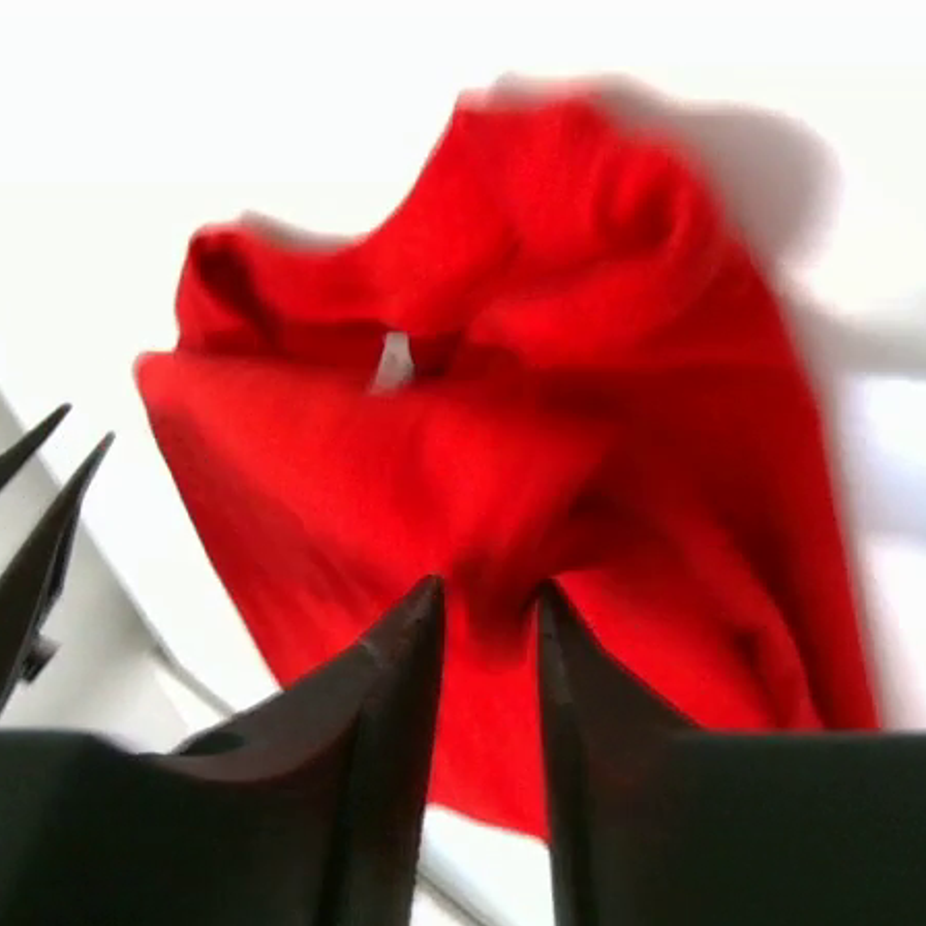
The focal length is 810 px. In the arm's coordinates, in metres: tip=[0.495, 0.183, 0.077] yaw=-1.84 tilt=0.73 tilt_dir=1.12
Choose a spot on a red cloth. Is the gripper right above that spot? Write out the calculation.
Red cloth: at (600, 428)
Spot straight below the gripper: (572, 525)
Gap right in the picture ≈ -0.004 m
Gap up in the picture ≈ 0.014 m
Picture right, in the arm's axes = (cos(yaw), sin(yaw)) = (cos(-1.84), sin(-1.84)) = (-0.266, -0.964)
Picture up, in the arm's axes = (-sin(yaw), cos(yaw)) = (0.964, -0.266)
Move = gap right · picture right + gap up · picture up = -0.004 · (-0.266, -0.964) + 0.014 · (0.964, -0.266) = (0.015, 0.000) m
New position = tip + move = (0.495, 0.183) + (0.015, 0.000) = (0.510, 0.183) m
Distance to move = √(0.015² + 0.000²) = 0.015 m
Lined up (within 0.02 m)? 0.015 < 0.02, so yes
